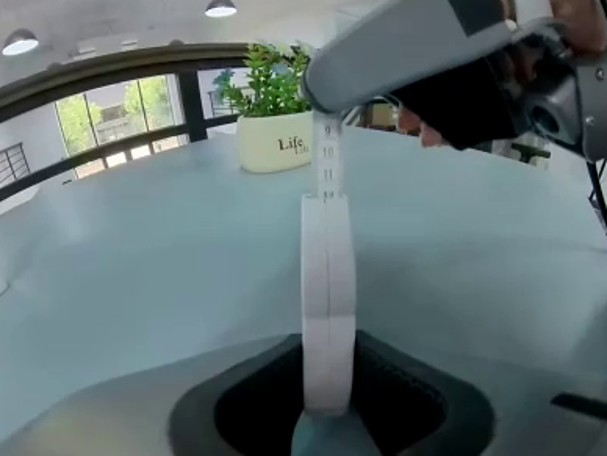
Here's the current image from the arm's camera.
[request] the white round tape measure near [329, 289] how wide
Measure in cm. Use a full sentence.
[reply] The white round tape measure near [329, 289] is approximately 1.8 centimeters in width.
[request] how far away is the white round tape measure near [329, 289] from the camera in this shot
Measure in cm. Use a full sentence.
[reply] In camera coordinates, the white round tape measure near [329, 289] has a depth of 7.5 centimeters.
